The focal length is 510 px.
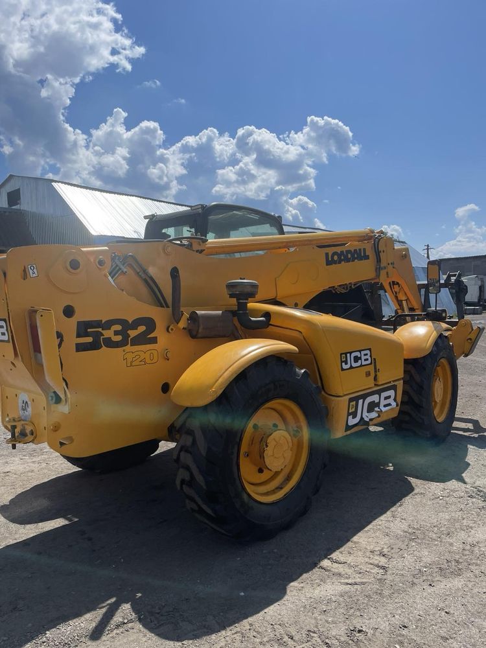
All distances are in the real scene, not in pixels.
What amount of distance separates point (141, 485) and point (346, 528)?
1798mm

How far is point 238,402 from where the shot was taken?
3.12 meters

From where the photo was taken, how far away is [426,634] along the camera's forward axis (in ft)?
7.71

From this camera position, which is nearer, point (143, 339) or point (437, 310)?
point (143, 339)

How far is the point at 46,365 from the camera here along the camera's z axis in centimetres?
288

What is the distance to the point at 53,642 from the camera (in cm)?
233

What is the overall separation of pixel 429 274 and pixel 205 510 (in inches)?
198

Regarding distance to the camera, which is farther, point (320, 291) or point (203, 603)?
point (320, 291)

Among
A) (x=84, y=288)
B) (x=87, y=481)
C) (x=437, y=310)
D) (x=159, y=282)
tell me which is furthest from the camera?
(x=437, y=310)

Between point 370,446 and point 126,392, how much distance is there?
9.63ft

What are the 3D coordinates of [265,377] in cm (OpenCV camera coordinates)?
(14, 34, 327)

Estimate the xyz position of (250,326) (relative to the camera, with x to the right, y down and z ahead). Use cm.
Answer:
(5, 2, 369)

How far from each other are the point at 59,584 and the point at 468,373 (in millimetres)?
8461

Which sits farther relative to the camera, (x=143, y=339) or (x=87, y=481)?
(x=87, y=481)

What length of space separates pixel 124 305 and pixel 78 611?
67.2 inches

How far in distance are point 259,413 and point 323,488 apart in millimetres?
1195

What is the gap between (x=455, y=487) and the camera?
4070 millimetres

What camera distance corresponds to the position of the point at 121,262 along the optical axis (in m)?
3.49

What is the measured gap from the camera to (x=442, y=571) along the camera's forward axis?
2871mm

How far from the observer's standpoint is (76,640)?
234cm

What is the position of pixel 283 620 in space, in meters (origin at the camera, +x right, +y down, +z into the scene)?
(0.20, 1.44, 2.46)

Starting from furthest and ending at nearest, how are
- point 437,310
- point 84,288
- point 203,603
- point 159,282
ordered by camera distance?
point 437,310 > point 159,282 > point 84,288 > point 203,603

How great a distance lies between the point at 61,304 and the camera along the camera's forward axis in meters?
2.98
